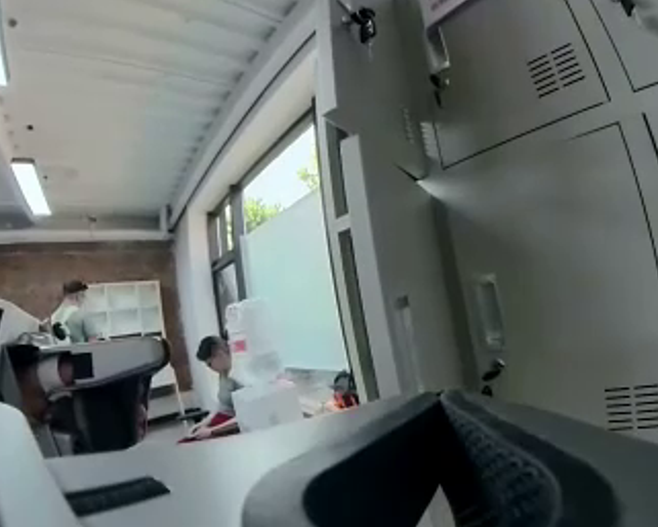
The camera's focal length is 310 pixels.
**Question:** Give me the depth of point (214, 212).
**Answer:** About 410 cm

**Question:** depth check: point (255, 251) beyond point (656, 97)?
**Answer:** Yes

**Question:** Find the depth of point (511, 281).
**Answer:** About 37 cm

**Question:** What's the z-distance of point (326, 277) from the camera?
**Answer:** About 213 cm

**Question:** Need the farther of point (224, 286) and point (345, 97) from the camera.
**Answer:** Point (224, 286)

